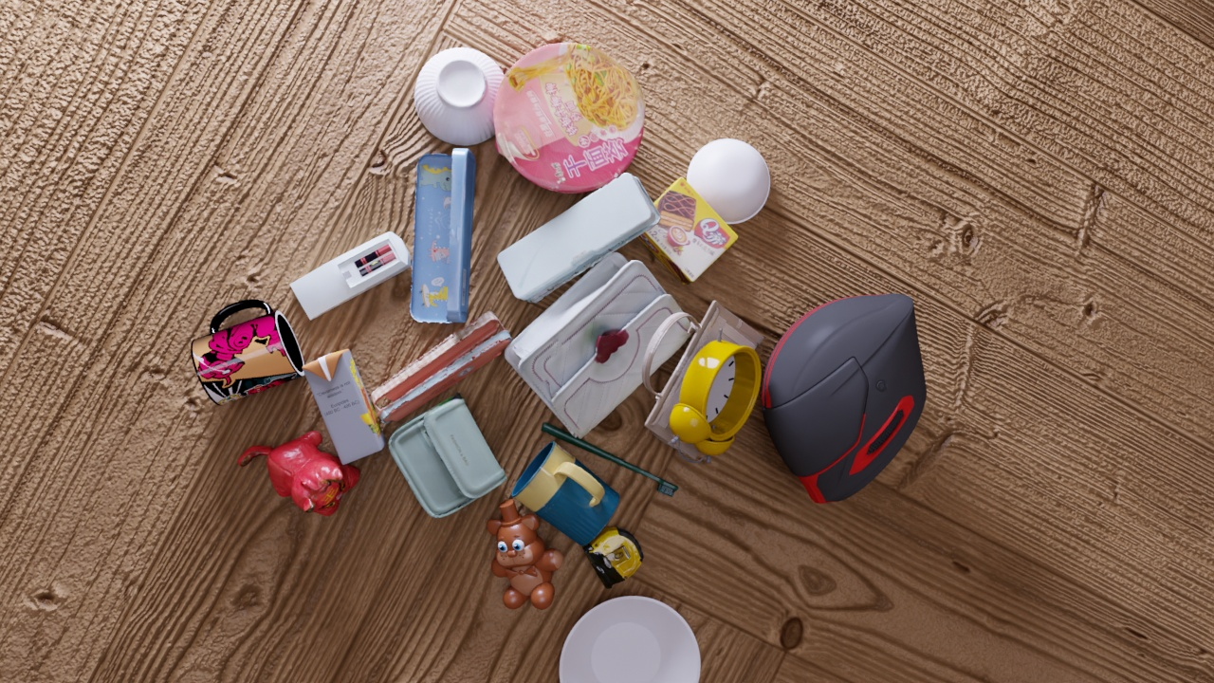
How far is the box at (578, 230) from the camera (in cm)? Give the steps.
Edge pixels: (508, 284), (647, 194)
Real size ≈ 19.9 cm
Apparent size = sqrt((647 - 508)^2 + (284 - 194)^2) = 166 px
Focal length ≈ 870 px
Depth = focal length * real size / apparent size = 870 * 19.9 / 166 = 104.3 cm
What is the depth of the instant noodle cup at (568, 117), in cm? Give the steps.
Edge pixels: (492, 116), (644, 116)
Real size ≈ 18.5 cm
Apparent size = 644 - 492 = 152 px
Depth = focal length * real size / apparent size = 870 * 18.5 / 152 = 105.9 cm
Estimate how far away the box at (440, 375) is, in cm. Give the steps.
Edge pixels: (377, 414), (505, 328)
Real size ≈ 18.6 cm
Apparent size = sqrt((505 - 377)^2 + (414 - 328)^2) = 154 px
Depth = focal length * real size / apparent size = 870 * 18.6 / 154 = 105.1 cm
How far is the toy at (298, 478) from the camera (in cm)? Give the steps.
Edge pixels: (247, 448), (334, 513)
Real size ≈ 12.6 cm
Apparent size = sqrt((334 - 247)^2 + (513 - 448)^2) = 109 px
Depth = focal length * real size / apparent size = 870 * 12.6 / 109 = 100.6 cm
